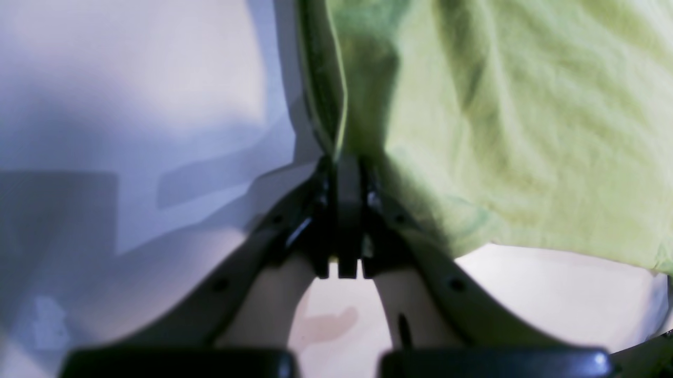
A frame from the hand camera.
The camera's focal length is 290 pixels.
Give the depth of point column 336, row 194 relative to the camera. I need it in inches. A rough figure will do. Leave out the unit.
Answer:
4
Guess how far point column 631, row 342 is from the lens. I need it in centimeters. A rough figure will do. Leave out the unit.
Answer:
25
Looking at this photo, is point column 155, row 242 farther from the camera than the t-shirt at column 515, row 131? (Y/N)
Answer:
N.
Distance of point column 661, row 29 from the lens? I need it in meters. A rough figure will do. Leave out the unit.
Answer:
0.17
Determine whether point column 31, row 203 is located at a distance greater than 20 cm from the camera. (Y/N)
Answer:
N.
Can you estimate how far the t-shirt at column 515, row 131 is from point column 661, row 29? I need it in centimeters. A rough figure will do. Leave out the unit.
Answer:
13
